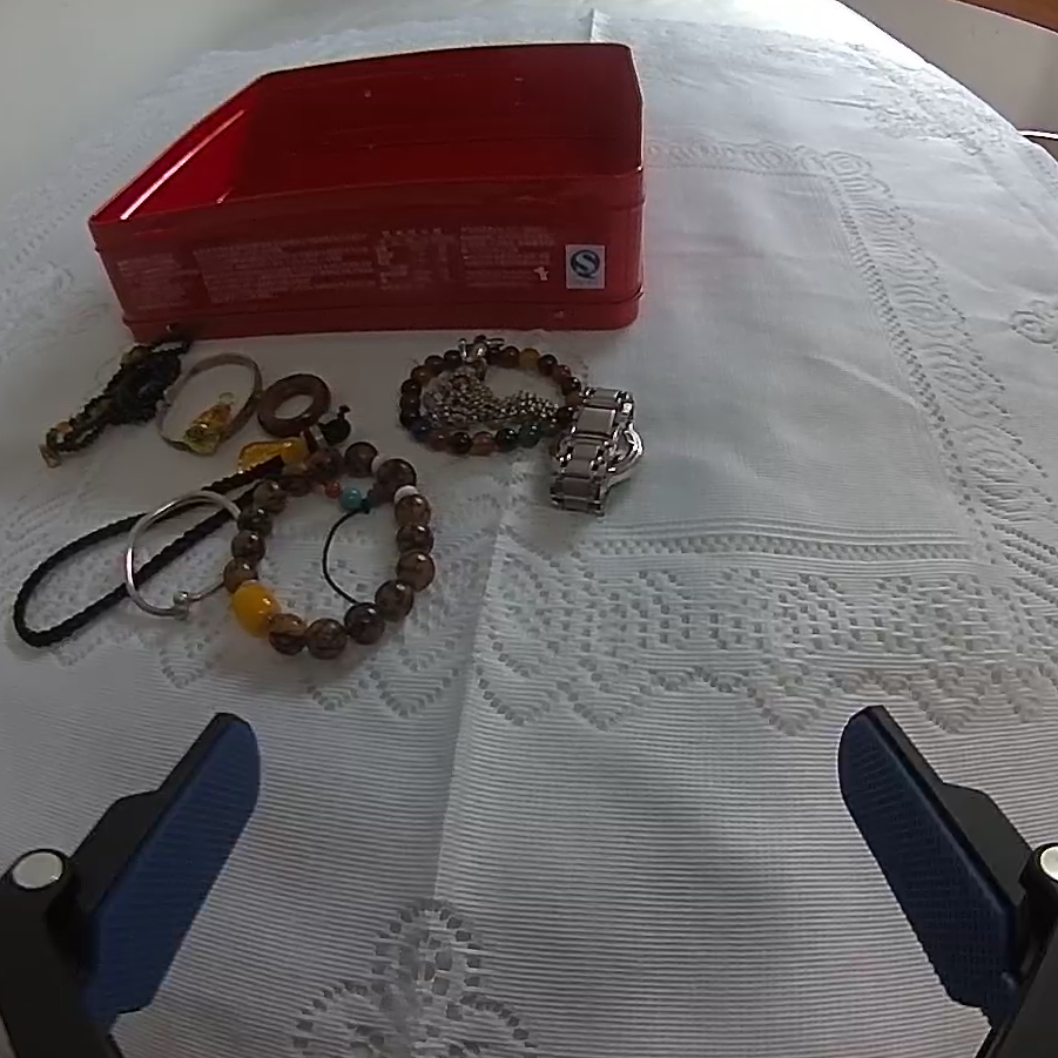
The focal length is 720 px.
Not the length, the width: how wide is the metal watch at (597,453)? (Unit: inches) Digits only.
1.0
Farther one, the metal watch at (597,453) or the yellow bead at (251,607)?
metal watch
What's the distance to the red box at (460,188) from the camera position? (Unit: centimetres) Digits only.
24.7
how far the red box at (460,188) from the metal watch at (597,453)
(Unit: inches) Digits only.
4.5
